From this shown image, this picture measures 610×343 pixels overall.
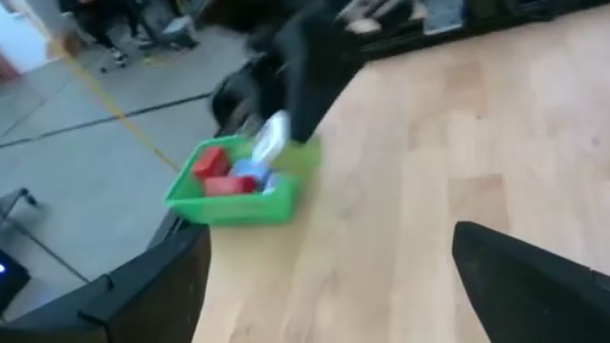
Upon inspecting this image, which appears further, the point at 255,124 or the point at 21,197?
the point at 21,197

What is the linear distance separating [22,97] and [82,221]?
12.534 ft

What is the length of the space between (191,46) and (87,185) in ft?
6.983

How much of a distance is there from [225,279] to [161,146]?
97.55 inches

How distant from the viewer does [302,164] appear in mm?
485

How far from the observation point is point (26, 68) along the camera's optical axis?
5516 millimetres

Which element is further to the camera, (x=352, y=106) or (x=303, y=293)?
(x=352, y=106)

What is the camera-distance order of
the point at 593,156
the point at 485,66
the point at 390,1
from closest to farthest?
the point at 390,1 → the point at 593,156 → the point at 485,66

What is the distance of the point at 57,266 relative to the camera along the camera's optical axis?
6.823 feet

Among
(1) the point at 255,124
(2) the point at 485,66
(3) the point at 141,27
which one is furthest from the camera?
(3) the point at 141,27

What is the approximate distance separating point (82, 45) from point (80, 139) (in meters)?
3.009

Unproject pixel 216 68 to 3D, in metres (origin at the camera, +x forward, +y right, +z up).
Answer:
(3.420, -0.778, 0.900)

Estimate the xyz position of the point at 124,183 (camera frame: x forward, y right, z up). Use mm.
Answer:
(2495, -1156, -74)

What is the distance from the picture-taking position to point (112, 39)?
482.5 cm

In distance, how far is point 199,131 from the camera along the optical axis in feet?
8.680

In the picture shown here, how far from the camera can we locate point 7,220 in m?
2.743

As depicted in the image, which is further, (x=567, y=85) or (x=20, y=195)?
(x=20, y=195)

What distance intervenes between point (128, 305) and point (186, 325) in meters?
0.027

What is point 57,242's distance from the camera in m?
2.276

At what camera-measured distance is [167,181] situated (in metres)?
2.303

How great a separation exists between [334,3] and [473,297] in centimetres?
20.4

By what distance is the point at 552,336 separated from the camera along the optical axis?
7.3 centimetres

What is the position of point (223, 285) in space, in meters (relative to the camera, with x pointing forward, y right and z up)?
(0.404, -0.084, -0.117)
